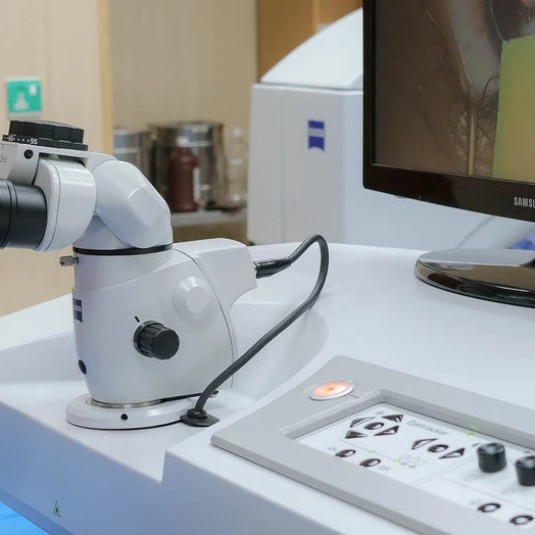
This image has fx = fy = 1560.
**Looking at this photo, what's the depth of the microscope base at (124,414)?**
About 1.21 m.

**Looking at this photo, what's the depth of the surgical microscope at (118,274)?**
About 1.20 m.

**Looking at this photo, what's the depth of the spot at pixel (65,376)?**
About 1.36 m.

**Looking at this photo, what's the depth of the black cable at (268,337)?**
About 1.27 m.

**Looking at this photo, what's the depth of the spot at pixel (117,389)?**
About 1.21 m.

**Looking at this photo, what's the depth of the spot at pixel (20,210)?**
About 1.15 m.

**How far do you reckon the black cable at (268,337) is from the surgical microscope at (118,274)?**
About 0.15 m.

